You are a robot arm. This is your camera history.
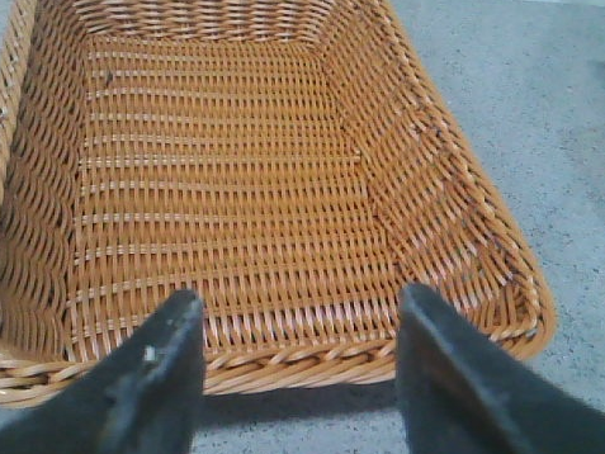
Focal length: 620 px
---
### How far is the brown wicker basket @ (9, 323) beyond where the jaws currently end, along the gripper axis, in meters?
0.105 metres

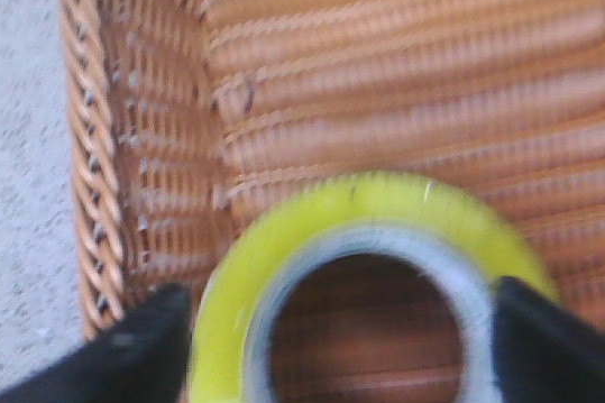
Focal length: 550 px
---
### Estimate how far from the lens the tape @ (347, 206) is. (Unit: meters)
0.181 metres

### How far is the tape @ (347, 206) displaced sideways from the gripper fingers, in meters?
Right by 0.005 metres

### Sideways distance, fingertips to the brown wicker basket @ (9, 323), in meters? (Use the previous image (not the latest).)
Left by 0.106 metres

